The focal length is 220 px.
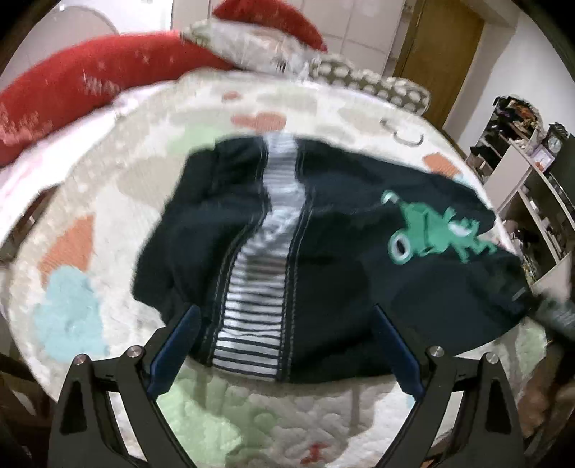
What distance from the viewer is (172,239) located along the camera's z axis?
0.454ft

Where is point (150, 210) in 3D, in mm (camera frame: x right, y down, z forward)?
(-131, -30, 184)

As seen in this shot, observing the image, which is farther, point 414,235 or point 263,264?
point 414,235

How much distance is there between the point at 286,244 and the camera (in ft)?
0.535

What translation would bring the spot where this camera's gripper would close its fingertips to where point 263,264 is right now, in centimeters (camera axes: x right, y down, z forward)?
(-1.6, -1.9, 2.7)

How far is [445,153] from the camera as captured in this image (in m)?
0.380

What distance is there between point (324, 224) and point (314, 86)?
561 millimetres

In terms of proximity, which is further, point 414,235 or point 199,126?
point 199,126

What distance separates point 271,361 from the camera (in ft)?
0.399

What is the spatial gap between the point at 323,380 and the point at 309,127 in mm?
343

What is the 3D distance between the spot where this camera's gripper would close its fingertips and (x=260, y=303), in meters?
0.023

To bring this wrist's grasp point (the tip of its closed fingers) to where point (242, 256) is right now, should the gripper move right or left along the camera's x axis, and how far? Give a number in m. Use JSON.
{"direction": "left", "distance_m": 0.030}

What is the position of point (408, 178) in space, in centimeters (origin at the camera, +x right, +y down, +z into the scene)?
(17.6, -9.2, 27.3)

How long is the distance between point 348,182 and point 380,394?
8.21 inches

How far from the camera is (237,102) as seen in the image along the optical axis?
35.9cm

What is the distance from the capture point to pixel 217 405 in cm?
10.7

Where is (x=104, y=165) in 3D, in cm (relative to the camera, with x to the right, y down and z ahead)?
(-25.1, -10.5, 21.6)

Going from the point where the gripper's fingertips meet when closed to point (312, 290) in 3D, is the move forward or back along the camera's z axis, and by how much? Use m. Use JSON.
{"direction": "forward", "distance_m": 0.025}

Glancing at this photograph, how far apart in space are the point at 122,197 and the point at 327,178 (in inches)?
8.99

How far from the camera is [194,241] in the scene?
0.455ft

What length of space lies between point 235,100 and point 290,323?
0.411 meters

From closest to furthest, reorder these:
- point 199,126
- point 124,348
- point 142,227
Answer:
1. point 124,348
2. point 142,227
3. point 199,126

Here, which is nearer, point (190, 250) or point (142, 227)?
point (190, 250)

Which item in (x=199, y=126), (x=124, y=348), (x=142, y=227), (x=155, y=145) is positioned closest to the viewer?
(x=124, y=348)

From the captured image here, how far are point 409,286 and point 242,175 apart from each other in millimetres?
187

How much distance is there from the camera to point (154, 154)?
238 millimetres

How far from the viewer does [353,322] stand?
0.465ft
